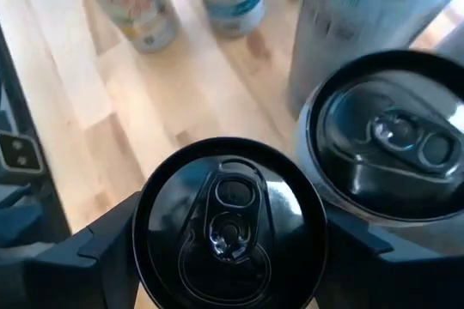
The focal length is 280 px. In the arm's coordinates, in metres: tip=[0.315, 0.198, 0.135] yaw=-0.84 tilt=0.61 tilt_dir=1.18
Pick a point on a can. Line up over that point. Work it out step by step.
Can: at (228, 218)
Where the gripper would land: (220, 201)
Offset right in the image ≈ 0.009 m
Offset up in the image ≈ -0.005 m
Image right, in the arm's axes = (cos(yaw), sin(yaw)) = (cos(-0.84), sin(-0.84)) = (0.667, -0.745)
Image up, in the arm's axes = (-sin(yaw), cos(yaw)) = (0.745, 0.667)
Move = offset right · image right + offset up · image up = 0.009 · (0.667, -0.745) + (-0.005) · (0.745, 0.667) = (0.002, -0.010) m
Target = tip + move = (0.315, 0.198) + (0.002, -0.010) = (0.317, 0.188) m
Length of the move = √(0.002² + (-0.010)²) = 0.010 m
Lined up to begin with (within 0.02 m)? 0.010 < 0.02, so yes
